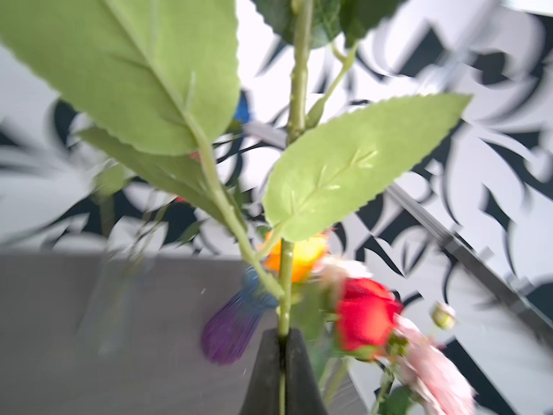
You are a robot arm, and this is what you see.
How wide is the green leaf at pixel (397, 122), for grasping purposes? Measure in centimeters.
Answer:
2.4cm
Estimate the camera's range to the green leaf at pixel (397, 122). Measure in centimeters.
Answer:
6.3cm
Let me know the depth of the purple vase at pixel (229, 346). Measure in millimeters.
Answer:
517mm
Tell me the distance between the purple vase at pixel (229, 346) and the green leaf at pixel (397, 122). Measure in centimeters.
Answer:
56.1cm
